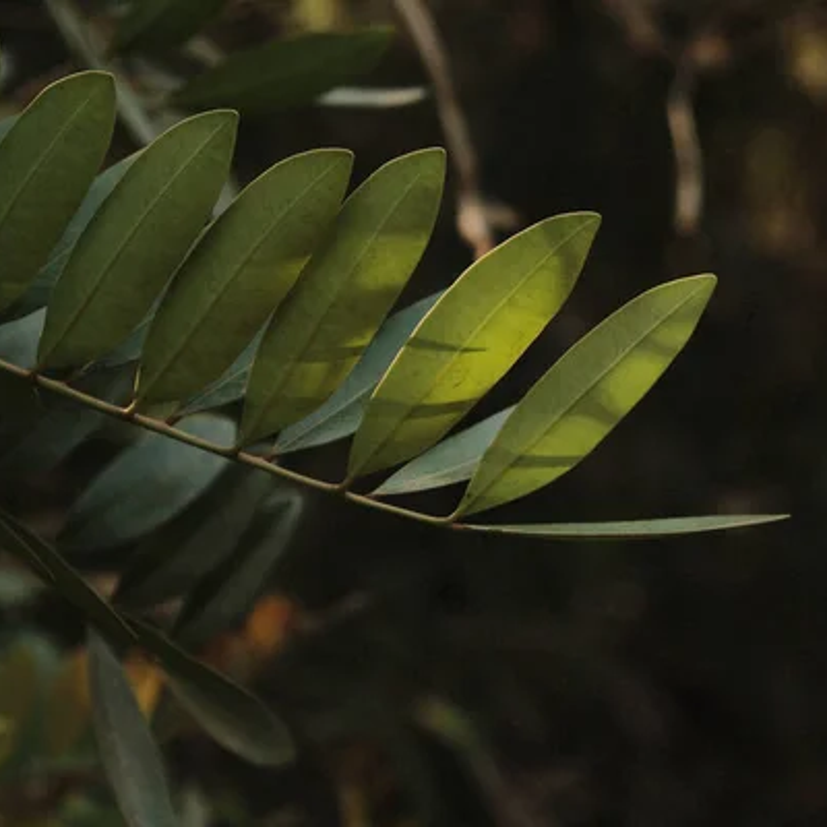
[request] How far away from the viewer does the green leaflet at (627,528) sit?
[reply] About 40.8 centimetres.
[request] does the surface at (170,7) sit closer to the lens than the surface at (286,187) does
Yes or no?
[reply] No.
[request] I want to know how far the surface at (21,244) is from the camera.
[reply] About 43.6 centimetres.
[request] I'd like the distance from the camera to the surface at (311,323).
[reply] About 43.8 centimetres.
